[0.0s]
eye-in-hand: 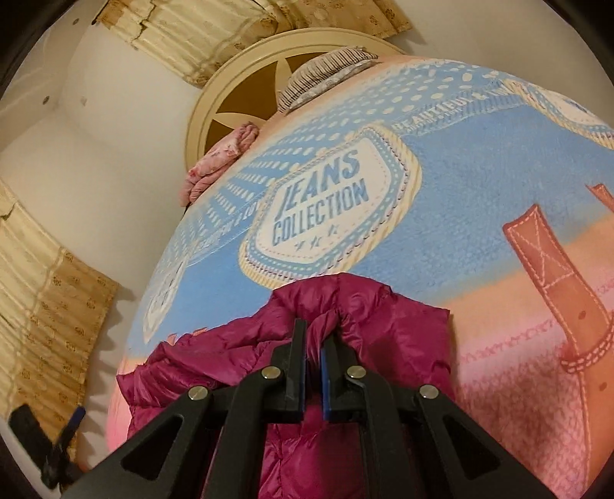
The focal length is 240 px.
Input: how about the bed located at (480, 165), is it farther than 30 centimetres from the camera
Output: No
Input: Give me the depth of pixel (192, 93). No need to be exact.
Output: 125 centimetres from the camera.
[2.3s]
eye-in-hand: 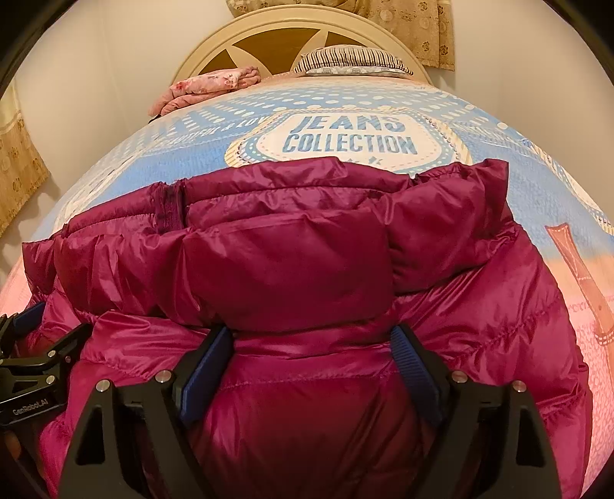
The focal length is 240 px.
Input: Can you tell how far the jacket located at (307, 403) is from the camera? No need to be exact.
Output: It's roughly 8 centimetres from the lens.
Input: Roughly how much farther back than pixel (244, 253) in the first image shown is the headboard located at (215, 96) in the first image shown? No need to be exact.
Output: The headboard located at (215, 96) in the first image shown sits 87 centimetres further back.
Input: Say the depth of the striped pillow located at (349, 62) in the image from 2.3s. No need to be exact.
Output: Around 90 centimetres.
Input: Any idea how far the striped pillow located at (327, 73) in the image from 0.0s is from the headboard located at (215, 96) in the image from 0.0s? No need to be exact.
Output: About 85 centimetres.
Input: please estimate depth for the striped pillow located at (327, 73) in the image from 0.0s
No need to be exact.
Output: Roughly 96 centimetres.
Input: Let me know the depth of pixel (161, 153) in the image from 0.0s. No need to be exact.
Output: 157 centimetres, roughly.
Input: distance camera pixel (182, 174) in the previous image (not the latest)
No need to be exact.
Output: The depth is 178 centimetres.
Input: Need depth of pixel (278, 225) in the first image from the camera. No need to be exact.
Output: Around 39 centimetres.
